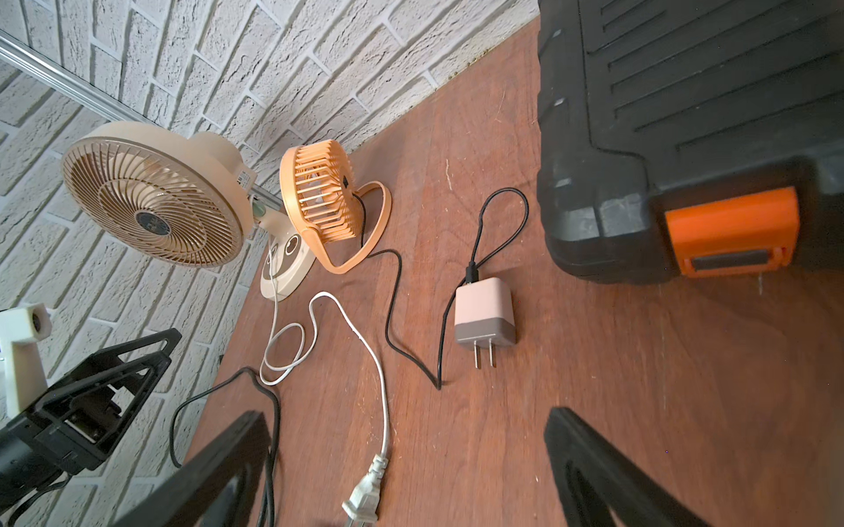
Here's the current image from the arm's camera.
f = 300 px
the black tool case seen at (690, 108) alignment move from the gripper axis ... 4.7 in right, 3.4 in up
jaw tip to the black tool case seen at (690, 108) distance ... 6.5 in
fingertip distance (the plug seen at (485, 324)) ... 5.0 in
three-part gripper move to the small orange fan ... 4.5 in left, 0.6 in up, 11.7 in forward
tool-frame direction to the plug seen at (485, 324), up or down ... down
